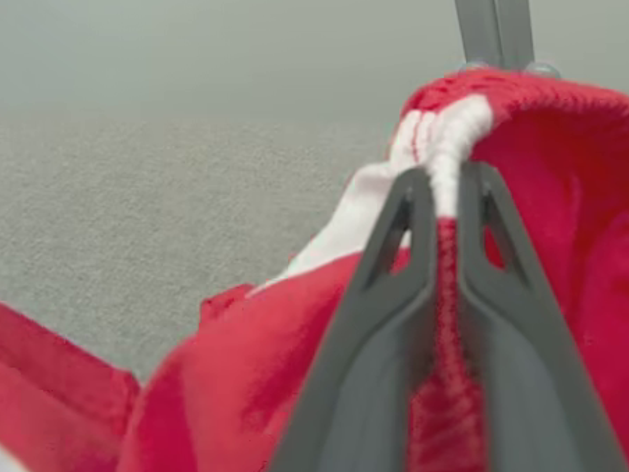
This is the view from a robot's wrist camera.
> How far off is point <411, 252> from whoever took this picture? Give it in inches. Answer in JSON.
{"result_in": 3.5}
> Relative to the camera, is point <548, 318> farther off than point <391, 34>? Answer in JSON.
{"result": false}
> Point <150, 128> is how far from the camera? Give it in inches. Answer in JSON.
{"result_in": 19.0}
> What is the distance between the camera and point <358, 451>? Give it in inches. Answer in JSON.
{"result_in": 2.6}
> Please determine how far apart point <391, 34> and point <150, 128> are. Give it in inches. Answer in JSON.
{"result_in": 12.5}
> Depth to point <361, 64>, please. Give it in inches. Answer in JSON.
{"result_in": 29.3}
> Find the depth of point <184, 144>. Give it in inches. Answer in JSON.
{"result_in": 17.9}
